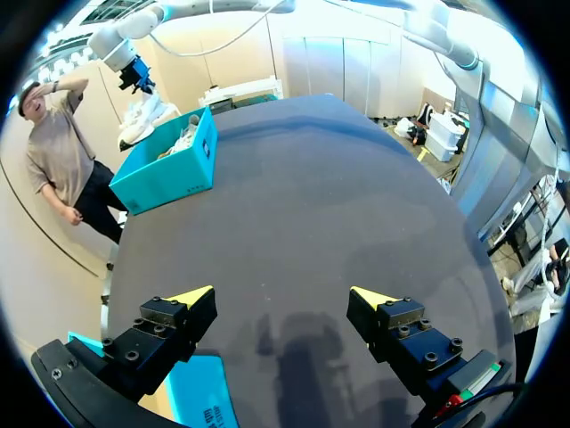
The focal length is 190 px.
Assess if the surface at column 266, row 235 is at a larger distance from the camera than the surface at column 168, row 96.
Nope.
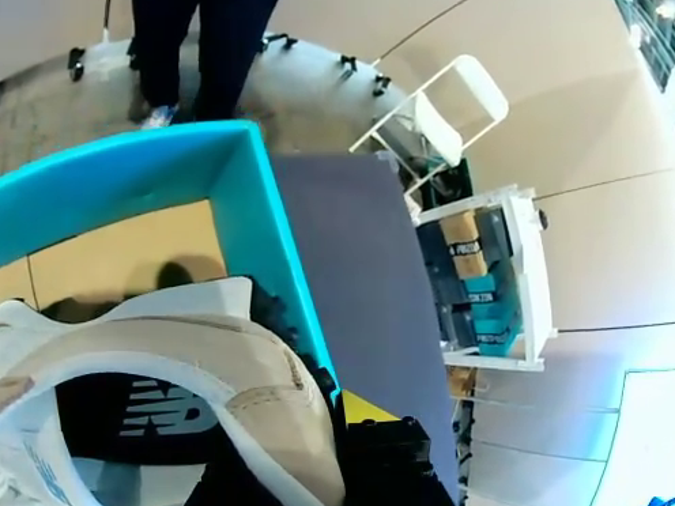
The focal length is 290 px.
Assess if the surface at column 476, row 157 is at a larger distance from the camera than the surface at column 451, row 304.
Yep.
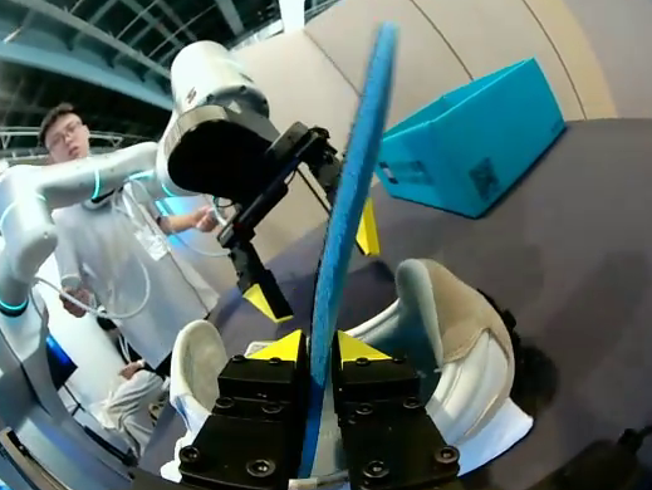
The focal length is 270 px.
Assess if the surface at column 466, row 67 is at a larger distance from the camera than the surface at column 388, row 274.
Yep.
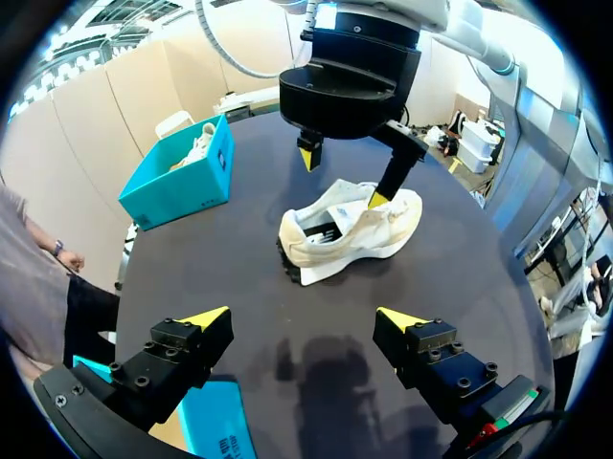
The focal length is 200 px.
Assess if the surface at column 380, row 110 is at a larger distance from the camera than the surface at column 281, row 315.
Nope.
